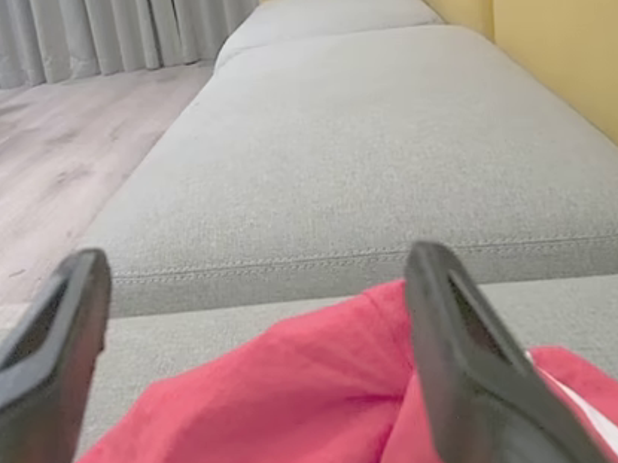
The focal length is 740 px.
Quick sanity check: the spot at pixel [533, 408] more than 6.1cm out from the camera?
yep
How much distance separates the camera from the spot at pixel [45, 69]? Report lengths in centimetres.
Close to 371.6cm.
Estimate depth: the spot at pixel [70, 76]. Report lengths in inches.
About 146.6in from the camera.
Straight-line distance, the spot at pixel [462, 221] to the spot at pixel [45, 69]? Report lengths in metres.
Close to 3.554m.
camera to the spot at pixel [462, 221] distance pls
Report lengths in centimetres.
Estimated at 60.6cm.
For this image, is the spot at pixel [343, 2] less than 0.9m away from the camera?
nope
